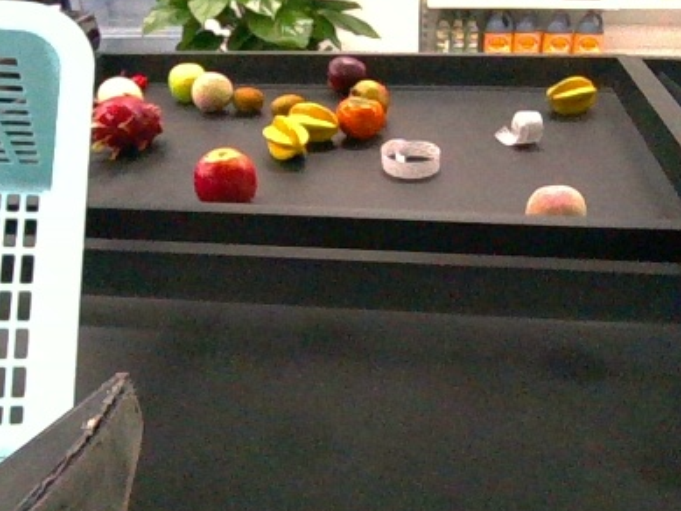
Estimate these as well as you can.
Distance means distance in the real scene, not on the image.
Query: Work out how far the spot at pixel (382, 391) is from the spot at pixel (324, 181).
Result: 18.8 inches
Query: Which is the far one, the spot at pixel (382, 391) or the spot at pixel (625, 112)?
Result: The spot at pixel (625, 112)
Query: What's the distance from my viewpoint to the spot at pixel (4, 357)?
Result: 20.4 inches
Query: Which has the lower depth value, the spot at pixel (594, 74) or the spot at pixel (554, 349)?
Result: The spot at pixel (554, 349)
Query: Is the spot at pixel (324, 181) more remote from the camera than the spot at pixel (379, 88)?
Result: No
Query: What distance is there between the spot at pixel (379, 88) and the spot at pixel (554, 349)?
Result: 28.0 inches
